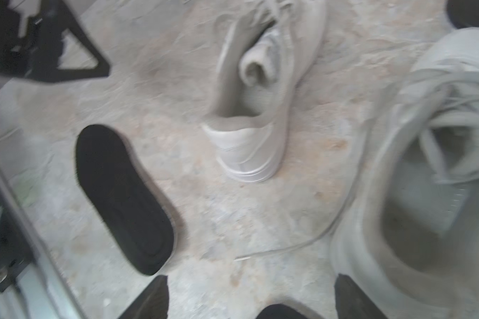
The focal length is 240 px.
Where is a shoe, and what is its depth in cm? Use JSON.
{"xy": [436, 173], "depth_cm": 16.1}
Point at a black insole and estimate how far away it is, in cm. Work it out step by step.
Pixel: (132, 214)
Opposite edges: (99, 213), (145, 185)
Apparent size = √((145 - 99)² + (213 - 185)²) = 54 px
Physical size ≈ 7.0 cm
Distance from the camera = focal length · physical size / apparent size = 240 · 7.0 / 54 = 31.1 cm
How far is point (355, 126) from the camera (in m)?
0.286
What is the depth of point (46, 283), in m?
0.291
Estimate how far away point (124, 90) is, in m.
0.392
